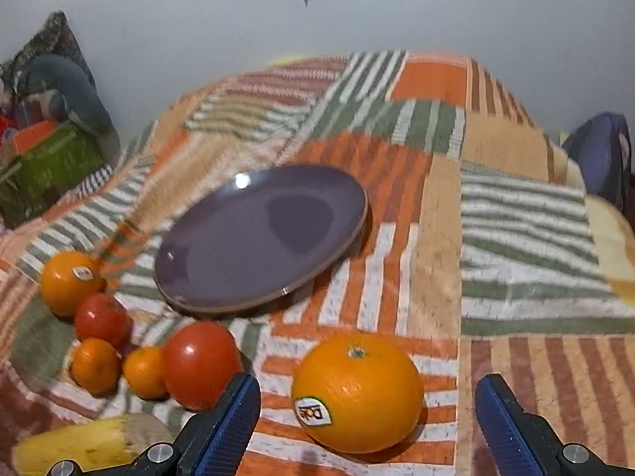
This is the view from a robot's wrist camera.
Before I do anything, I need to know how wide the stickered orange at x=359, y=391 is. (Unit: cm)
Best guess: 5.9cm.
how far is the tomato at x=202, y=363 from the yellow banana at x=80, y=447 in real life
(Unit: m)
Roughly 0.088m in a straight line.
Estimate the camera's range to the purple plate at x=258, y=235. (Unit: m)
I'd estimate 0.308m.
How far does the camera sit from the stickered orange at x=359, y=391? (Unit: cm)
Depth: 14.9cm.
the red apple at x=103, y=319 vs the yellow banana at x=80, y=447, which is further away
The red apple is deeper.
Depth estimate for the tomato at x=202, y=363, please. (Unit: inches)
The depth is 6.8in.
